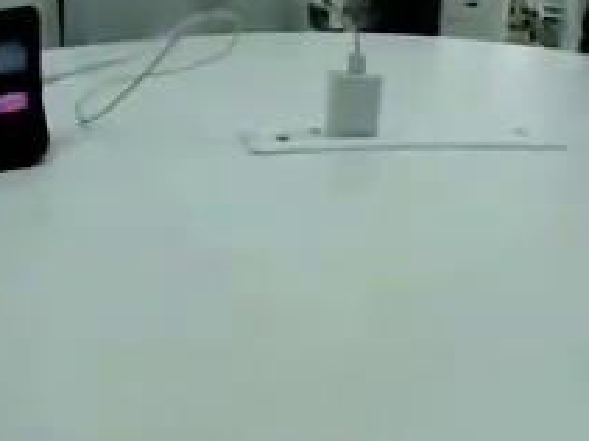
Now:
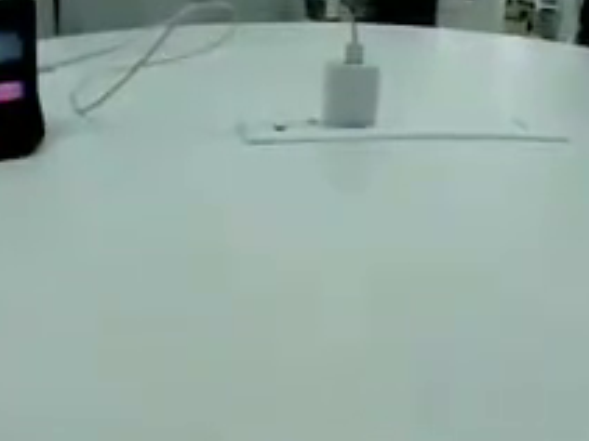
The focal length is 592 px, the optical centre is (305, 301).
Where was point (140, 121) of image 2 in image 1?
[145, 131]
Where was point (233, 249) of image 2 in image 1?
[236, 259]
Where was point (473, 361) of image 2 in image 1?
[475, 368]
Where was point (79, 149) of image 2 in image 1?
[84, 158]
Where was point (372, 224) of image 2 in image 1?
[375, 233]
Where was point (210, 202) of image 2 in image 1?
[214, 212]
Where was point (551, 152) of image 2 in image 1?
[553, 160]
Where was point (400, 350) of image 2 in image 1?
[403, 357]
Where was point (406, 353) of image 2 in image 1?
[408, 360]
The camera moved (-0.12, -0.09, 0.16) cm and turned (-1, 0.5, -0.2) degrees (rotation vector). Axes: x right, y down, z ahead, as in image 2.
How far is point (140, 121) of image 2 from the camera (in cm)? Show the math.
In image 1: (145, 131)
Lens distortion: too large to triangulate
Depth ~ 49.2 cm
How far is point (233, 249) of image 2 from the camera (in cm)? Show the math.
In image 1: (236, 259)
Lens distortion: small
Without the rotation = (236, 259) rotated by (1, -0.5, 0.2) degrees = (231, 248)
Parallax in x = 231 - 233 = -2 px, too small to triangulate
Depth ~ 31.4 cm
